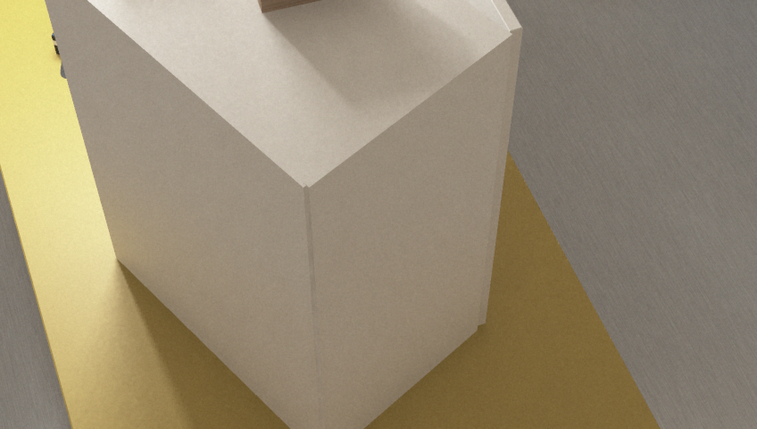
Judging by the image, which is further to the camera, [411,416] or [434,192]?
[411,416]

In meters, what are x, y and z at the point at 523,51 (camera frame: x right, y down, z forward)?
(0.321, -0.360, 3.041)

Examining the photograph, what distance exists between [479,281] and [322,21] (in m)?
0.47

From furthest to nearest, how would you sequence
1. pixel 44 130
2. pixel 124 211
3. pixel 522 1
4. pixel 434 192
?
pixel 522 1 → pixel 44 130 → pixel 124 211 → pixel 434 192

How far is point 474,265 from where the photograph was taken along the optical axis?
161.8 centimetres

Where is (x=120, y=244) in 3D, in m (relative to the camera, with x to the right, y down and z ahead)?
(-0.332, 0.039, 1.773)

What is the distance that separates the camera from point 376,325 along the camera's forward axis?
4.964ft

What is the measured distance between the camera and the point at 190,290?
165.9 cm

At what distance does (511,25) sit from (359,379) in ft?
1.55

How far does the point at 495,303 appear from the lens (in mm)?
1790

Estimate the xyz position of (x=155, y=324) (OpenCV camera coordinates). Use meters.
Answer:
(-0.287, 0.142, 1.770)

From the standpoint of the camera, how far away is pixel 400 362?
5.369 ft

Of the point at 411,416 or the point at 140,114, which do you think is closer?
the point at 140,114

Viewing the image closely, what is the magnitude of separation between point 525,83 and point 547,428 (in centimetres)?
141.5

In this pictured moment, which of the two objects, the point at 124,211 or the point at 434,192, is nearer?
the point at 434,192

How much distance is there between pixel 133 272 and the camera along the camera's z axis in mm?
1807

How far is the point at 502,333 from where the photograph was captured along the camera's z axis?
1.76m

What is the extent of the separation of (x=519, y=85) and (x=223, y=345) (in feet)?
4.77

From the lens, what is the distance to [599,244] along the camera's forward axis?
2.74m

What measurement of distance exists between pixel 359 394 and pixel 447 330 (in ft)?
0.50

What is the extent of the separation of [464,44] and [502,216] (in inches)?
23.34

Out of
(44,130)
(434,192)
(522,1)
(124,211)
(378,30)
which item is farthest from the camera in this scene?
(522,1)

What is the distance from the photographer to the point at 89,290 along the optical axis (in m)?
1.80
